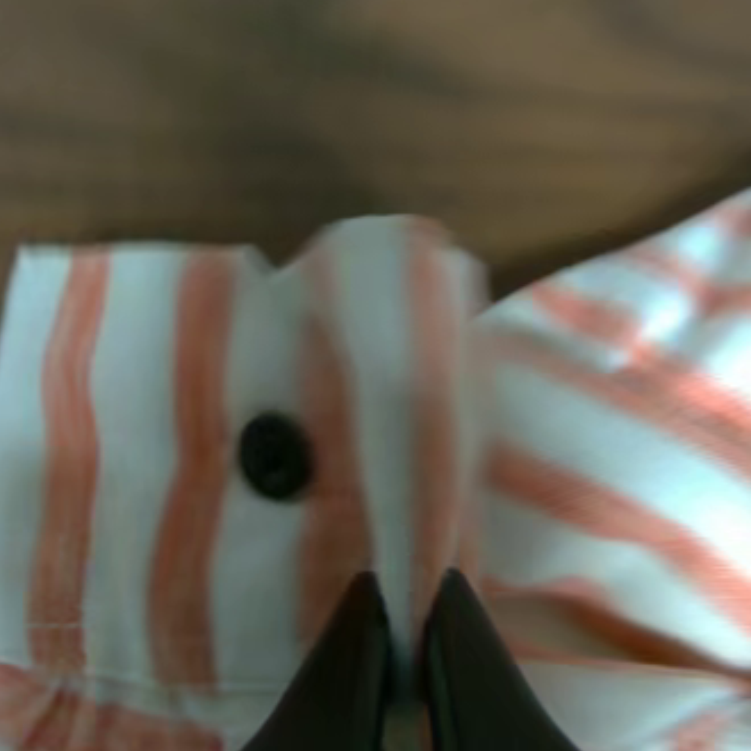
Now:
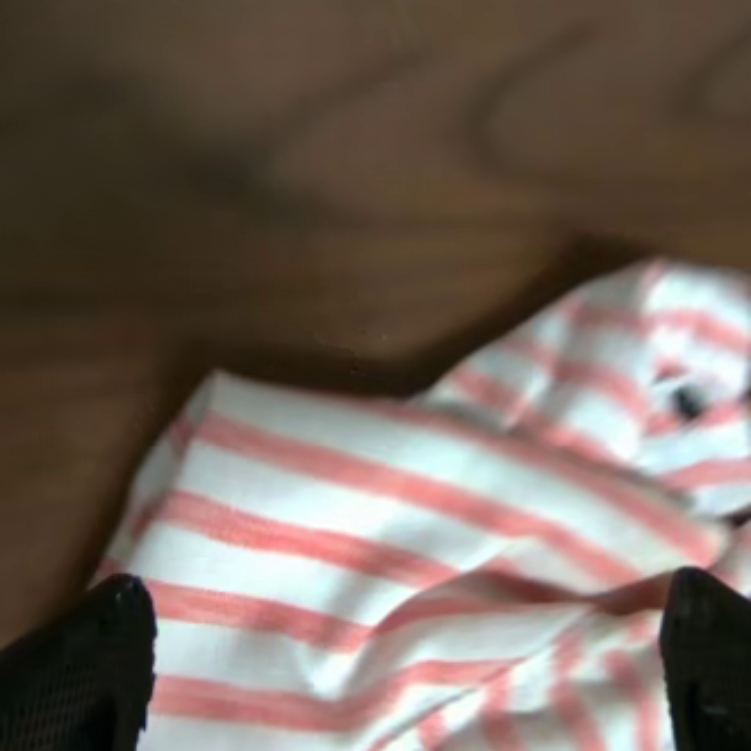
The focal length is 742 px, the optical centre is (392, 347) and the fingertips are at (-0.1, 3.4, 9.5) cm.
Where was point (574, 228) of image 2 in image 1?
[740, 129]
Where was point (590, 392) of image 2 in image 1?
out of view
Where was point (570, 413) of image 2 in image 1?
[723, 359]
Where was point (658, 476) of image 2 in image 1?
out of view
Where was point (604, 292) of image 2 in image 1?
out of view
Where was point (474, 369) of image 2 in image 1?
[573, 281]
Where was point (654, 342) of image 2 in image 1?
out of view
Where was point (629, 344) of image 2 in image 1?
out of view
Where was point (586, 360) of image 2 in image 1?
out of view
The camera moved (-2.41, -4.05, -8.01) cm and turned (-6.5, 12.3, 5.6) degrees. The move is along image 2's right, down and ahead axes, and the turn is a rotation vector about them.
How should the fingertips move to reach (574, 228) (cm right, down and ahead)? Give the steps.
In image 1: (740, 129)
Lens distortion: small
Corrected for the turn = (740, 129) rotated by (6.5, -12.3, -5.6) degrees = (546, 28)
Shift in y = 28 - 228 = -200 px
Pixels from centre = 28 - 347 = -319 px
Depth = (focal length * move down - pixels from centre * move ahead) / shift = (742 * (-4.05) - (-319) * (-8.01)) / (-200) = (-3005.1 - 2555.19) / (-200) = -5560.29 / (-200) = 27.8 cm
Right of the camera = (x - centre x) * depth / focal length = (574 - 392) * 27.8 / 742 = 6.8 cm
Down from the camera = (y - centre y) * depth / focal length = (228 - 347) * 27.8 / 742 = -4.5 cm
From the fingertips = (right, down, depth) - fingertips = (6.8, -4.5, 27.8) - (-0.1, 3.4, 9.5) = (6.9, -7.9, 18.3) cm
Would closing now pinch that exact spot? no
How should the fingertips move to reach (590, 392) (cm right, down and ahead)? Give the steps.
In image 1: out of view, so can't triangulate
Depth by eye ≈ 23.3 cm
Right of the camera = (x - centre x) * depth / focal length = (590 - 392) * 23.3 / 742 = 6.2 cm
Down from the camera = (y - centre y) * depth / focal length = (392 - 347) * 23.3 / 742 = 1.4 cm
From the fingertips = (right, down, depth) - fingertips = (6.2, 1.4, 23.3) - (-0.1, 3.4, 9.5) = (6.3, -2.0, 13.8) cm
Would closing now pinch that exact spot? no
